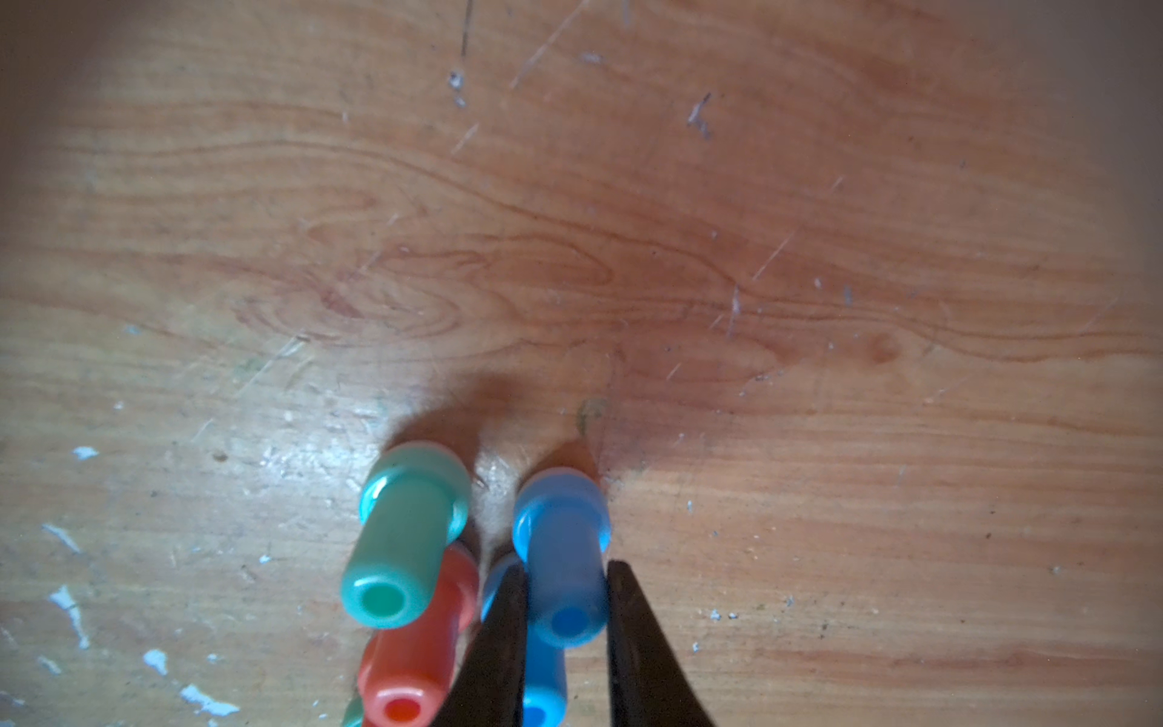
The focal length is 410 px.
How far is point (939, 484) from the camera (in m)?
0.13
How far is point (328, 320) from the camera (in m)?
0.10
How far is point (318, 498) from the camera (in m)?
0.11
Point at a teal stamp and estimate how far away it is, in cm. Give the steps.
Location: (409, 535)
Edges: (360, 521), (444, 550)
Apparent size = √((444 - 360)² + (550 - 521)²) = 89 px
Physical size ≈ 1.9 cm
Depth = focal length × physical size / apparent size = 410 × 1.9 / 89 = 8.8 cm
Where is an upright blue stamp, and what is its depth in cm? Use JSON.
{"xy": [561, 528], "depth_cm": 9.5}
